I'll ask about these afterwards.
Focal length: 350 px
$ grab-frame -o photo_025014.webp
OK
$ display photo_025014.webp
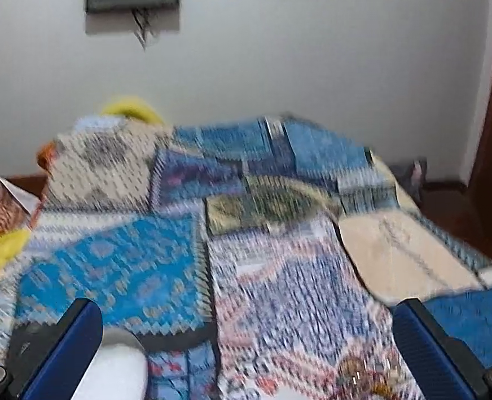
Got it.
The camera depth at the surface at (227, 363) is 257 mm.
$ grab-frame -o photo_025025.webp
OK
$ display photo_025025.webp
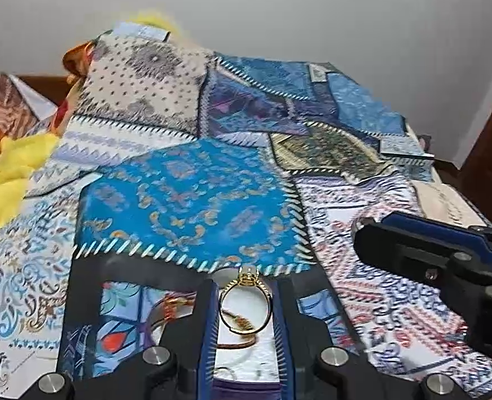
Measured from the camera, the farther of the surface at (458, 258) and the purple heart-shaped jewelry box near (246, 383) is the purple heart-shaped jewelry box near (246, 383).
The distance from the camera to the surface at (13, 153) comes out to 464 mm.
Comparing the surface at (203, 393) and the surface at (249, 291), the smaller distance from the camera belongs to the surface at (203, 393).
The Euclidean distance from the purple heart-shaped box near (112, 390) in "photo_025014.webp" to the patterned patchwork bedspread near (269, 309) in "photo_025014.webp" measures 154 mm.
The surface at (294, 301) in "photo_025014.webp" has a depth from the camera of 298 mm.
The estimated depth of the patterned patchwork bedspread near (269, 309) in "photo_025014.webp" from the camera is 299 mm.
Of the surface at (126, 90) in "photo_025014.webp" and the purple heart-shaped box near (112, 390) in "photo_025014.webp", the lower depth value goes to the purple heart-shaped box near (112, 390) in "photo_025014.webp".
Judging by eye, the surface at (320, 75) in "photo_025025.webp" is 875 mm from the camera.
